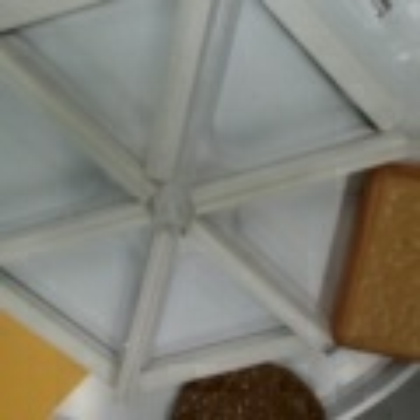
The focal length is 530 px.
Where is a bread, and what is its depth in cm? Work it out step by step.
Location: (264, 390)
Opposite edges: (183, 392), (309, 392)
Span in pixels = 309 − 183 = 126 px
True span ≈ 5.9 cm
Depth = focal length × true span ÷ span in pixels = 530 × 5.9 ÷ 126 = 24.8 cm
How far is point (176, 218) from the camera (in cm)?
20.1
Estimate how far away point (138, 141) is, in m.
0.20
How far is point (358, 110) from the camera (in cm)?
20.4
